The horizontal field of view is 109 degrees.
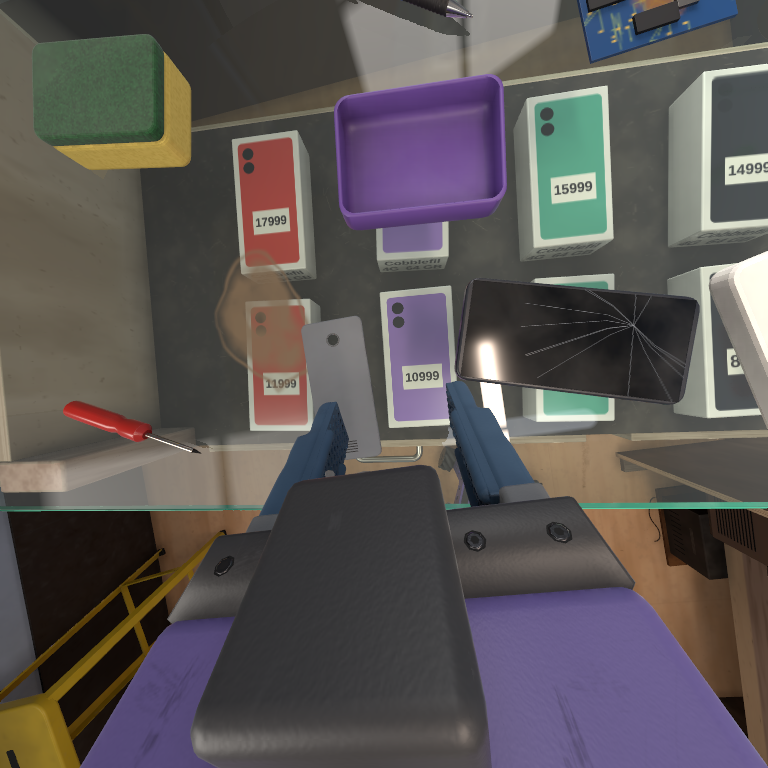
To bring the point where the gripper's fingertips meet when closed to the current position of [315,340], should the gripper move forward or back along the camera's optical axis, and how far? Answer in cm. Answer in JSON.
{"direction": "forward", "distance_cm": 5.1}

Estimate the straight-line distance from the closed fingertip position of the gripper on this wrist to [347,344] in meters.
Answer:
0.075

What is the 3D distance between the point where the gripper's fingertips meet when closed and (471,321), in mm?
89

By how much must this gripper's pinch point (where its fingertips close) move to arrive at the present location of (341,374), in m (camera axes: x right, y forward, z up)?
(-0.039, 0.050, 0.024)

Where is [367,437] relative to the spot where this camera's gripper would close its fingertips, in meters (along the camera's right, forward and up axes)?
(-0.019, 0.050, -0.025)

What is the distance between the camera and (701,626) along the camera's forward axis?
1.138 metres

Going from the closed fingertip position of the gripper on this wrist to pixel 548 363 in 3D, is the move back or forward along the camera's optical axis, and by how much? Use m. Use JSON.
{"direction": "forward", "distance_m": 0.030}

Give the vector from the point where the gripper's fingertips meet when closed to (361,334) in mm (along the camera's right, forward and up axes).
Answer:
(-23, 47, 54)

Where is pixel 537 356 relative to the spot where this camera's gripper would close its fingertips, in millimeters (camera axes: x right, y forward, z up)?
(100, 30, 36)

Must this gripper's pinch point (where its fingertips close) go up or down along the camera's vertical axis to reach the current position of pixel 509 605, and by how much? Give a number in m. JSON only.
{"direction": "down", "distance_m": 0.023}

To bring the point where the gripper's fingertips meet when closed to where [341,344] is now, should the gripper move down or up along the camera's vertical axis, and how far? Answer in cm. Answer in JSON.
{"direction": "up", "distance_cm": 4.7}

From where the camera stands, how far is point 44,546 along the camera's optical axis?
97.2 centimetres

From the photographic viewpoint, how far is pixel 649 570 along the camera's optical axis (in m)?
1.148

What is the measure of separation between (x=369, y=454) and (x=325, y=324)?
105 mm

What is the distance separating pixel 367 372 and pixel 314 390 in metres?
0.044

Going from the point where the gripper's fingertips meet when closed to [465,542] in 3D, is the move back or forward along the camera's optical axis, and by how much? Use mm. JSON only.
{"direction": "back", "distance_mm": 97}

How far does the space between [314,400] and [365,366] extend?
48mm

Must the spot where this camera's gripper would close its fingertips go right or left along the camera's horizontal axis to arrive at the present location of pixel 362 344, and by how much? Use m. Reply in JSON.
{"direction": "left", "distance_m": 0.022}

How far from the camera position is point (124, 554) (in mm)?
1217

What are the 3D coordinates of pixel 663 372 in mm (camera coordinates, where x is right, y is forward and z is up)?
(187, 181, 8)
